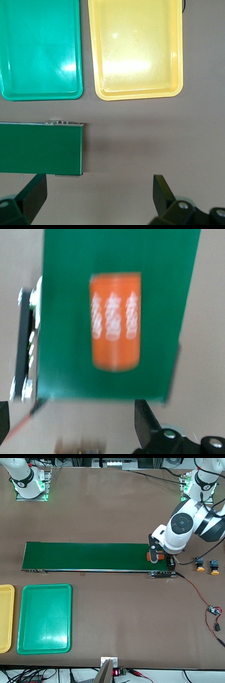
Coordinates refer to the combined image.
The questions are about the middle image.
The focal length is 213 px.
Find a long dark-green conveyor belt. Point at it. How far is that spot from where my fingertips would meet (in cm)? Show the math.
Where the fingertips would meet: pixel (73, 405), depth ≈ 16.4 cm
Long dark-green conveyor belt: pixel (123, 245), depth ≈ 20.1 cm
Ahead = object depth − fingertip depth = 20.1 − 16.4 = 3.7 cm
Right of the fingertips ≈ 4.5 cm
Down from the fingertips ≈ -13.7 cm
Straight-line distance = √(ahead² + right² + down²) = √(3.7² + 4.5² + (-13.7)²) = 14.9 cm
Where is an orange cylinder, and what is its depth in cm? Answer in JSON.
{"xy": [115, 323], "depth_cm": 17.8}
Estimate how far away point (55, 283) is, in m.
0.206
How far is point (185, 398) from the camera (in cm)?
32.6
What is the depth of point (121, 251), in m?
0.202
